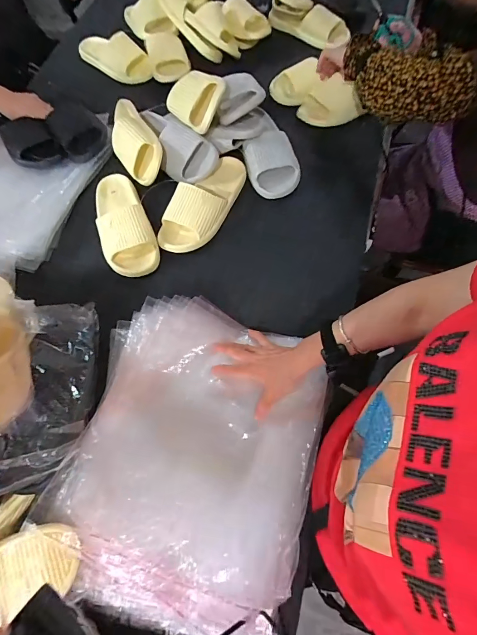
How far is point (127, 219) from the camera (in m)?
0.709
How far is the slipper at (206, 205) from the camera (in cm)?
75.7
